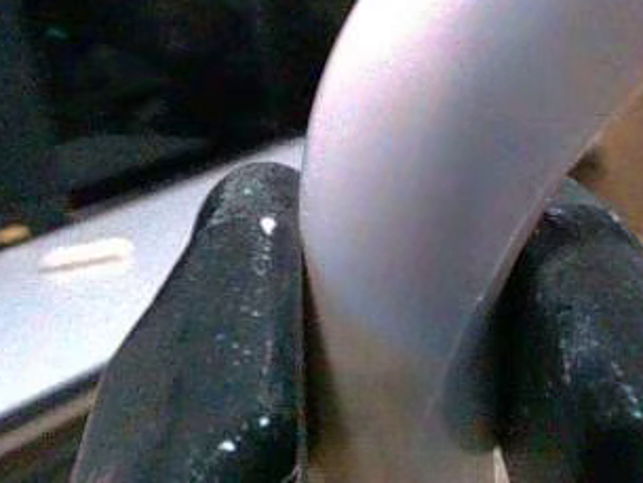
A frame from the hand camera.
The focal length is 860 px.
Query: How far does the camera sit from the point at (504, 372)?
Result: About 77mm.
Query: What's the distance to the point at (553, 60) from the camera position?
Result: About 60mm.
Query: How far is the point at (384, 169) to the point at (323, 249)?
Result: About 9mm.
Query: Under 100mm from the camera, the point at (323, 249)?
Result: Yes.
